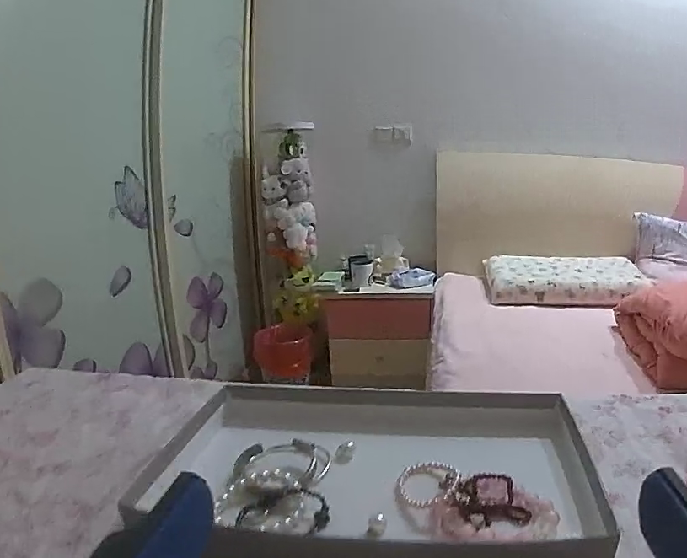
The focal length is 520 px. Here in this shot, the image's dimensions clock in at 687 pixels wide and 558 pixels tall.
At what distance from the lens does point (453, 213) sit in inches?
90.83

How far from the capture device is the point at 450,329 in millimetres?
1691

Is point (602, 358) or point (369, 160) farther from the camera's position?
point (369, 160)

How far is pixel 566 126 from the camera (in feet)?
7.196

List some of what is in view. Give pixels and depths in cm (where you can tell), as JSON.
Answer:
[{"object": "shallow grey tray", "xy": [587, 467], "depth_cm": 33.3}, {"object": "loose pearl", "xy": [377, 524], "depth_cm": 31.9}, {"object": "silver bangle", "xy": [286, 458]}]

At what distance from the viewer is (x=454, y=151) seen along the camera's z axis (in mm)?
2321

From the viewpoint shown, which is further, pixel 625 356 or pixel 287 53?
pixel 287 53

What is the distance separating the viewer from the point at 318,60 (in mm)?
2364

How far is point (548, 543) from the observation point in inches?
9.81

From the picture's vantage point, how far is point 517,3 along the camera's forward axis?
6.990 feet

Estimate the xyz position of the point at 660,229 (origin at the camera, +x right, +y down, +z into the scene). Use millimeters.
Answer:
(1407, -256, 2015)

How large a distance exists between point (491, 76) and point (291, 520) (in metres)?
2.309

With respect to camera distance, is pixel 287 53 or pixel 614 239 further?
pixel 287 53

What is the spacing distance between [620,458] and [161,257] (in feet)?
5.339

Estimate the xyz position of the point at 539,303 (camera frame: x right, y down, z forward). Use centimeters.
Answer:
(73.8, 8.4, 186.7)

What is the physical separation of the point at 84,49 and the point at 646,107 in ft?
7.653

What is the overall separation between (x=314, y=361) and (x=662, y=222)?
172.8cm

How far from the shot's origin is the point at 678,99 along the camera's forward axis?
204.2 cm
